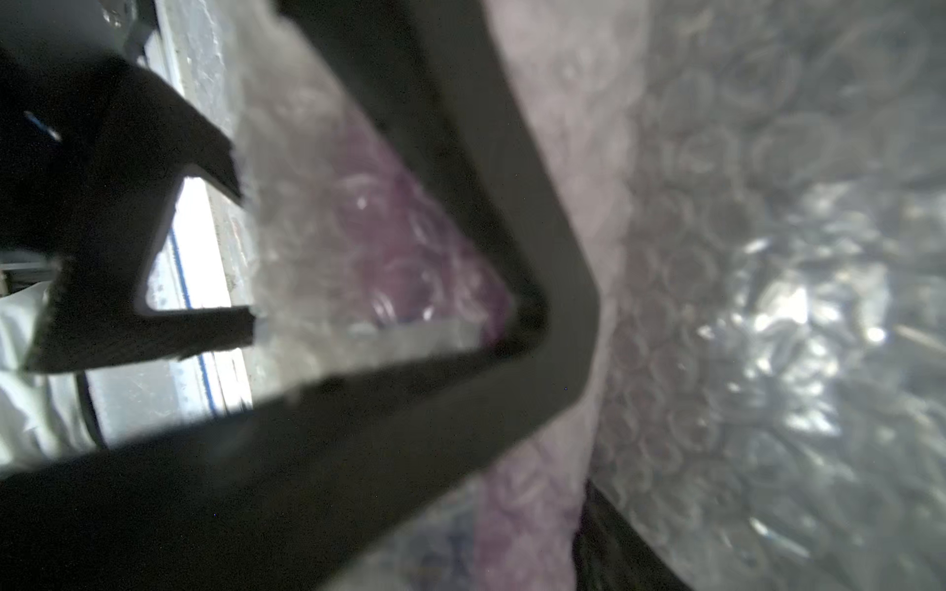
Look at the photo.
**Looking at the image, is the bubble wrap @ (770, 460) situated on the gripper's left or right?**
right

